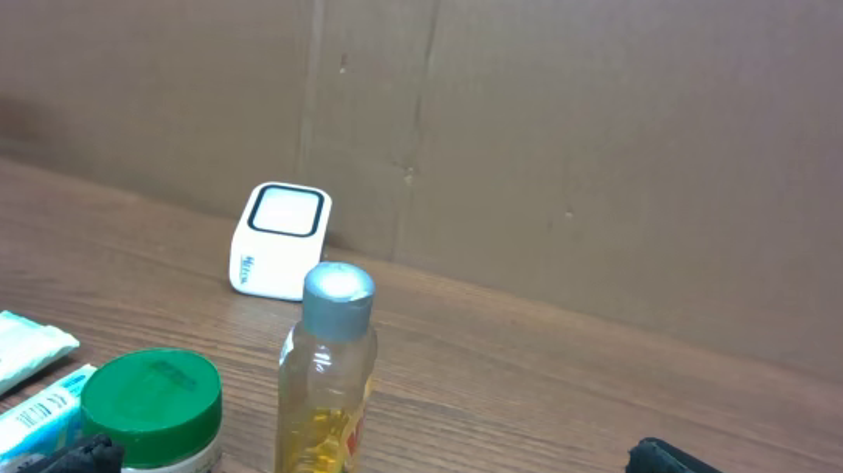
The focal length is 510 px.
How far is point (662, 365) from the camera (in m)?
0.53
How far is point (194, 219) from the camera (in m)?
0.68
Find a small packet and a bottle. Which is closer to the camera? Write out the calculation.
Small packet: pixel (38, 427), depth ≈ 25.9 cm
Bottle: pixel (331, 343), depth ≈ 21.7 cm
Depths: 21.7 < 25.9
Closer to the camera: bottle
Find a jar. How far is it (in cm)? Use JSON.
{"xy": [151, 396], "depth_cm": 24.7}
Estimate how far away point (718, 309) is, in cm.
56.6
